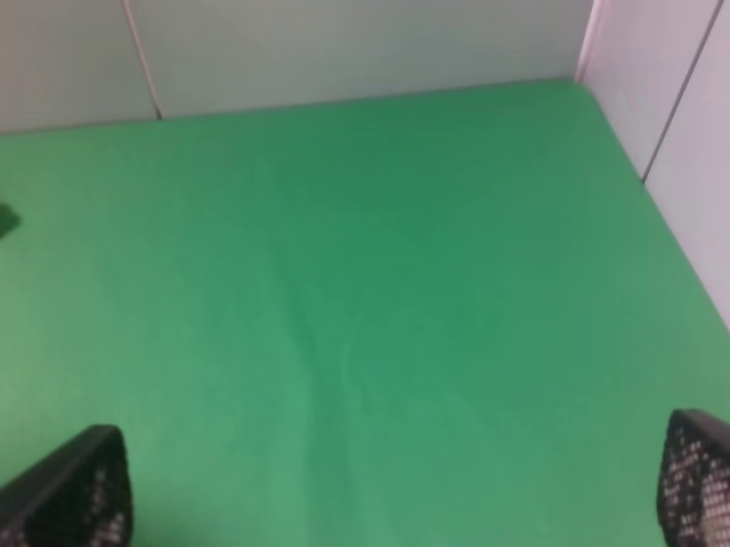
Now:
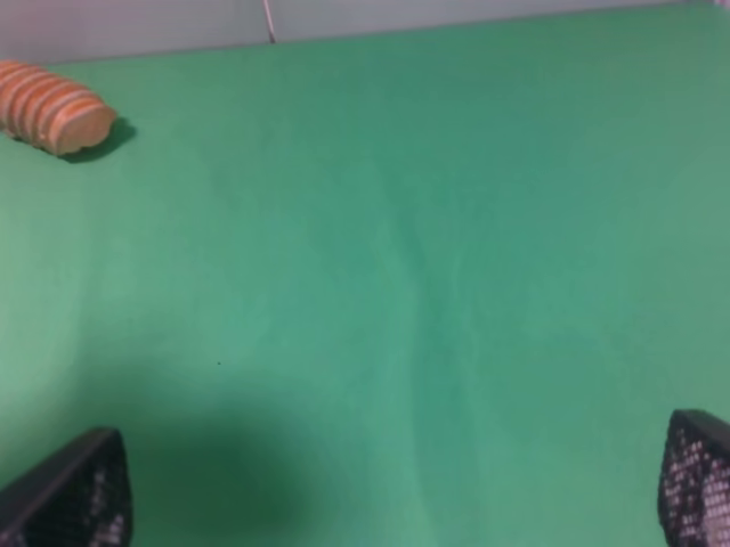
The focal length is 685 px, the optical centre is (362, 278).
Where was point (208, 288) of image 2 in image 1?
[102, 394]
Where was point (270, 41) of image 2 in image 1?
[157, 117]
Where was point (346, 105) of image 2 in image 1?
[236, 187]
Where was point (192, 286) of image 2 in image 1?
[85, 392]
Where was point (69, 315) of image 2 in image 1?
out of view
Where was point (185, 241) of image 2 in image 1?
[77, 341]
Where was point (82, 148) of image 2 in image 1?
out of view
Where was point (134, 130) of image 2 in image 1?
[18, 219]
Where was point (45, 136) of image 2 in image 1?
out of view
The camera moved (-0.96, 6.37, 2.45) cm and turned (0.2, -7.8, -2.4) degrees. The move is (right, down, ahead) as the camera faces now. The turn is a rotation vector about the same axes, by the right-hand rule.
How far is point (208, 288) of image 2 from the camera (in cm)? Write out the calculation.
In image 1: (102, 394)
Lens distortion: small
Corrected for the turn = (102, 394) rotated by (-0.2, 7.8, 2.4) degrees = (200, 383)
Disparity in y = 383 - 288 = 95 px
Pixels from centre = 383 - 278 = 105 px
Depth = (focal length * move down - pixels from centre * move ahead) / disparity = (685 * 6.37 - 105 * 2.45) / 95 = (4363.45 - 257.25) / 95 = 4106.2 / 95 = 43.2 cm
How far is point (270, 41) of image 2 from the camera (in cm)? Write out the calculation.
In image 1: (157, 117)
Lens distortion: small
Corrected for the turn = (157, 117) rotated by (-0.2, 7.8, 2.4) degrees = (262, 118)
Disparity in y = 118 - 41 = 77 px
Pixels from centre = 118 - 278 = -160 px
Depth = (focal length * move down - pixels from centre * move ahead) / disparity = (685 * 6.37 - (-160) * 2.45) / 77 = (4363.45 - (-392)) / 77 = 4755.45 / 77 = 61.8 cm
